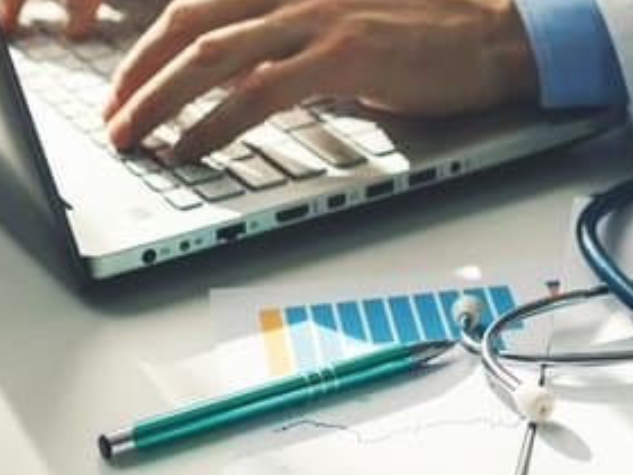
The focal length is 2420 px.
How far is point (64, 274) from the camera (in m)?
0.924
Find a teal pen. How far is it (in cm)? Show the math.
Location: (270, 399)
Edges: (102, 448), (451, 344)
Size in pixels = sqrt((451 - 102)**2 + (448 - 344)**2) = 364 px
Real size ~ 12.6 cm
Depth = focal length * real size / size in pixels = 2420 * 12.6 / 364 = 83.8 cm
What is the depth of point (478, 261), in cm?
93.6
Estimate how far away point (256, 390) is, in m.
0.839
